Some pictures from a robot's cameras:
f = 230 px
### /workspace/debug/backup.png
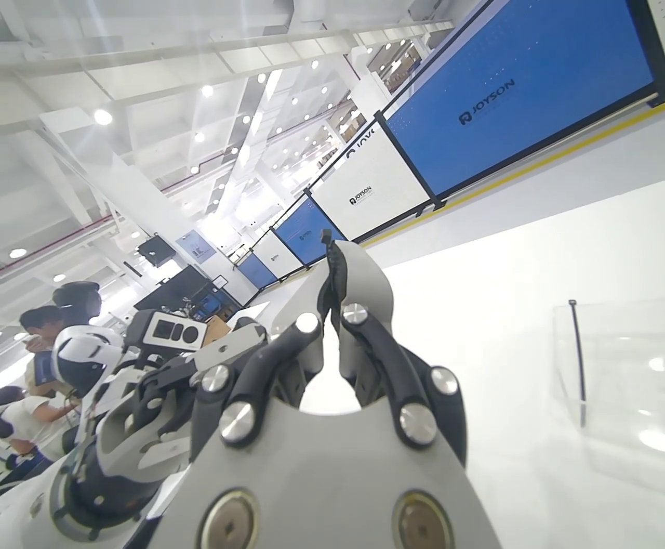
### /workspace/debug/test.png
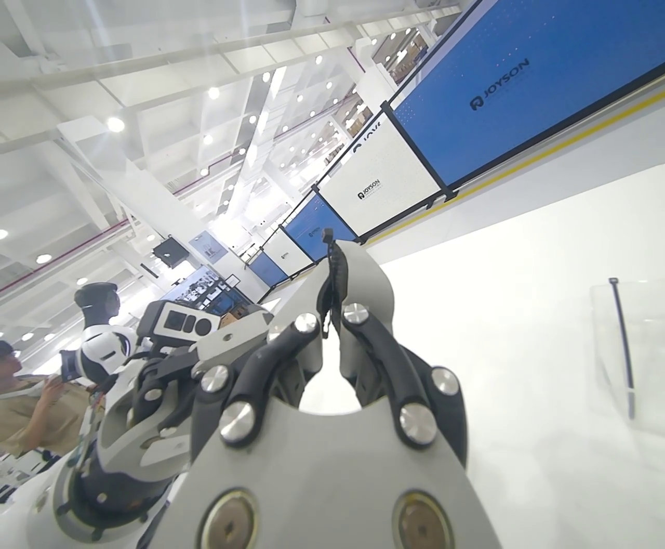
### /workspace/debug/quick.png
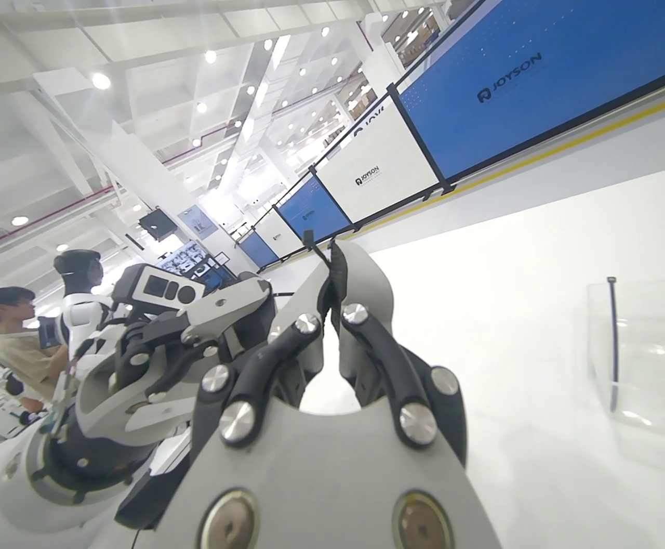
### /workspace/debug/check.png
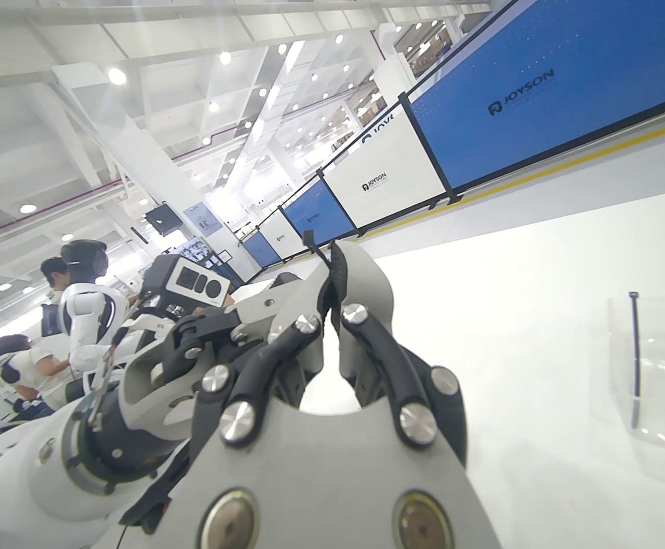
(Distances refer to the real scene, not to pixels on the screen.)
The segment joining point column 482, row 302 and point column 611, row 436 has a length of 0.18 m.
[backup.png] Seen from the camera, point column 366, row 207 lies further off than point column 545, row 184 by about 1.29 m.
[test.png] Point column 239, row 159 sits 5.10 m from the camera.
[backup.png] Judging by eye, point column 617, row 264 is 0.26 m from the camera.
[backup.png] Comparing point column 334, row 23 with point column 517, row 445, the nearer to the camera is point column 517, row 445.
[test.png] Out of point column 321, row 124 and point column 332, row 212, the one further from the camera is point column 321, row 124.
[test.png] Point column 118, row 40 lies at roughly 2.35 m from the camera.
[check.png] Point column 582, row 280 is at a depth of 0.28 m.
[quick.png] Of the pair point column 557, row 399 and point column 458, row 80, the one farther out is point column 458, row 80.
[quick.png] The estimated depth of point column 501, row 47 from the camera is 1.46 m.
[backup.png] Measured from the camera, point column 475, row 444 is 0.22 m away.
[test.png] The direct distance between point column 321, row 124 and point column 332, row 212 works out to 3.81 m.
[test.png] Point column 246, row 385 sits 0.06 m from the camera.
